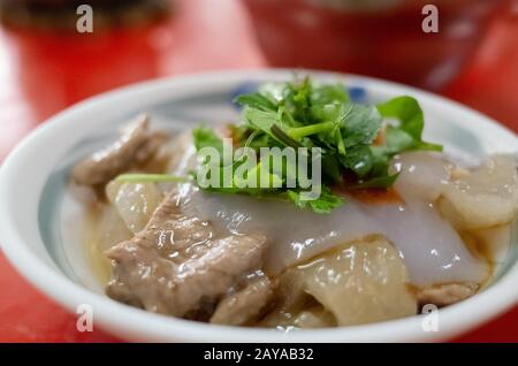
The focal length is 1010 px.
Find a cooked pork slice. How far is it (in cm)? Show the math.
Pixel: (181, 264)
Endpoints: (112, 273), (264, 252)
Span in pixels = sqrt((264 - 112)^2 + (273 - 252)^2) = 153 px
True span: about 3.2 cm
Depth = focal length * true span / span in pixels = 1010 * 3.2 / 153 = 21.1 cm
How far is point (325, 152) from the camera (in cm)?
23.1
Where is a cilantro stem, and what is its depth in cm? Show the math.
Pixel: (150, 178)
Endpoints: (115, 178), (188, 178)
Span in pixels = 188 - 115 = 73 px
True span: about 1.8 cm
Depth = focal length * true span / span in pixels = 1010 * 1.8 / 73 = 24.9 cm
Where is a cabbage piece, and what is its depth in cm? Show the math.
Pixel: (345, 288)
Endpoints: (265, 319), (406, 274)
Span in pixels = sqrt((406 - 265)^2 + (319 - 274)^2) = 148 px
True span: about 3.2 cm
Depth = focal length * true span / span in pixels = 1010 * 3.2 / 148 = 21.8 cm
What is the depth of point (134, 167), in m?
0.269
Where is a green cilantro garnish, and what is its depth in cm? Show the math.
Pixel: (311, 128)
Endpoints: (164, 178), (440, 146)
Span in pixels = sqrt((440 - 164)^2 + (178 - 146)^2) = 278 px
True span: about 6.5 cm
Depth = focal length * true span / span in pixels = 1010 * 6.5 / 278 = 23.6 cm
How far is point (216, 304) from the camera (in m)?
0.213
